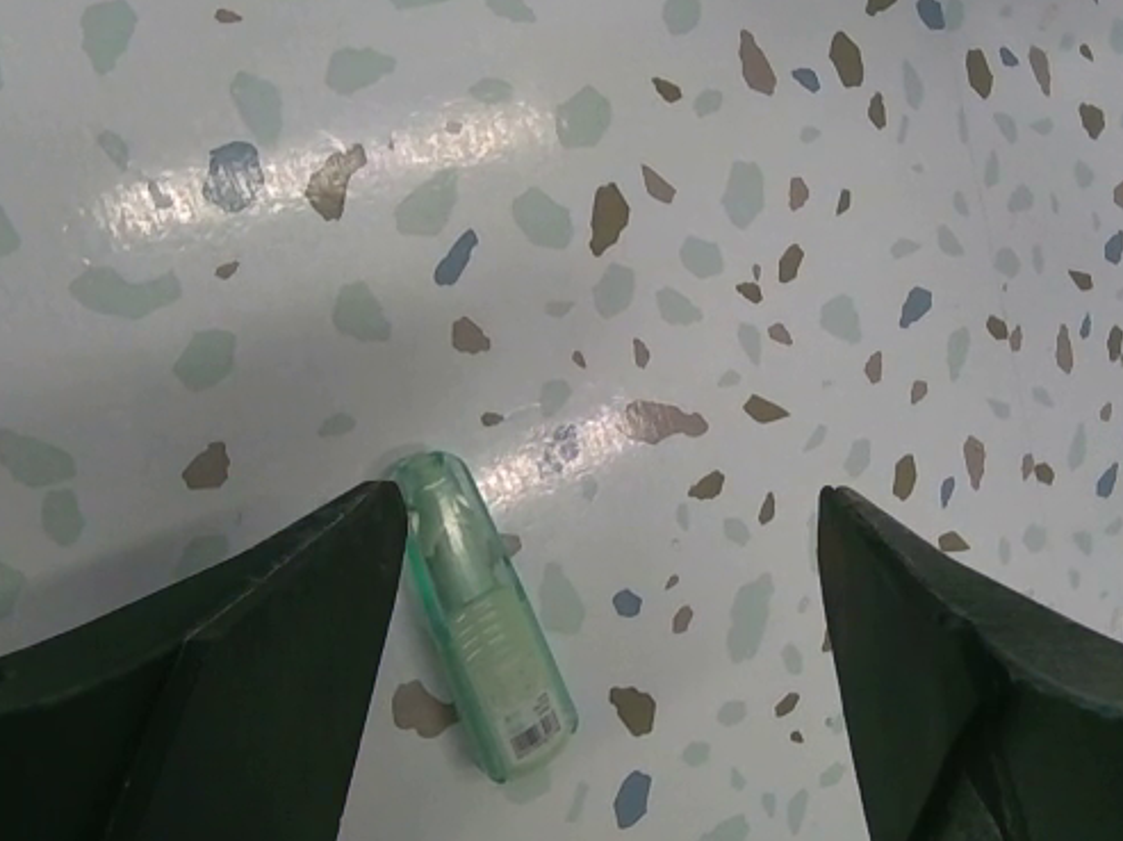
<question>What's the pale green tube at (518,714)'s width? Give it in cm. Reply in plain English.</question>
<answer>In reality, the pale green tube at (518,714) is 2.4 centimeters wide.</answer>
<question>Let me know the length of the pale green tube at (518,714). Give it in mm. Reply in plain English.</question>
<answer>The actual length of the pale green tube at (518,714) is close to 84 millimeters.</answer>
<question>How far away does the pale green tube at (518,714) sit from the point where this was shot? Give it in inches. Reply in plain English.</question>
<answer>Along the camera's viewing axis, the pale green tube at (518,714) is 8.6 inches out.</answer>
